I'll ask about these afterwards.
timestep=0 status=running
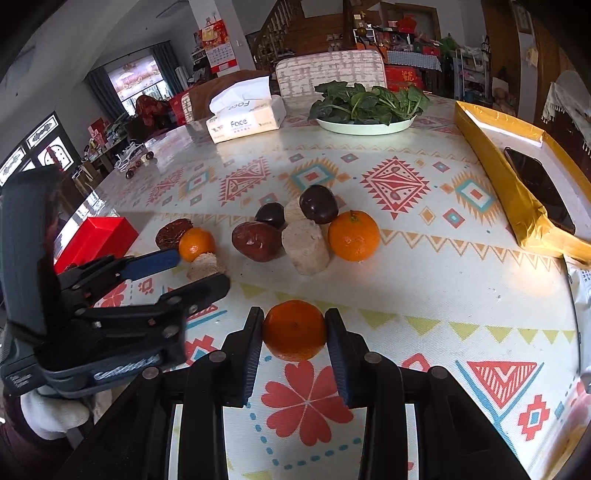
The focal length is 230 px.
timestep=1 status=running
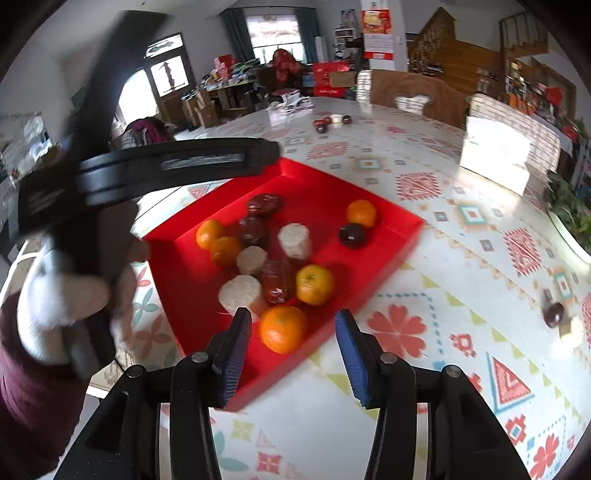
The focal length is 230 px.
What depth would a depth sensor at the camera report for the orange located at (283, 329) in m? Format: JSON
{"estimate_m": 0.149}
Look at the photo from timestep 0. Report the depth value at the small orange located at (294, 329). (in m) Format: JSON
{"estimate_m": 0.103}
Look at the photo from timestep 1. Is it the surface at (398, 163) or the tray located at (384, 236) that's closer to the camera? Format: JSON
{"estimate": "tray located at (384, 236)"}
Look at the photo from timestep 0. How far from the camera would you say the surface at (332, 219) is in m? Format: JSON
{"estimate_m": 0.153}
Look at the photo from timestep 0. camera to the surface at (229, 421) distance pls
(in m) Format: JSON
{"estimate_m": 0.109}
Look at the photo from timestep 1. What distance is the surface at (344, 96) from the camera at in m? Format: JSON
{"estimate_m": 2.126}
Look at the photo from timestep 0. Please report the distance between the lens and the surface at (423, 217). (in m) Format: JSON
{"estimate_m": 0.170}
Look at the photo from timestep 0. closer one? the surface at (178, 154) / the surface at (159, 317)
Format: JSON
{"estimate": "surface at (159, 317)"}
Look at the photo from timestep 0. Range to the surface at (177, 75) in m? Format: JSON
{"estimate_m": 4.410}
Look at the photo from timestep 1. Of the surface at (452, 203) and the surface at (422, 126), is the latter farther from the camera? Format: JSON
{"estimate": true}
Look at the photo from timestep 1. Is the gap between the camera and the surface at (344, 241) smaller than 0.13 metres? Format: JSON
{"estimate": false}
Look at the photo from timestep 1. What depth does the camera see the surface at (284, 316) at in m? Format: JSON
{"estimate_m": 0.154}
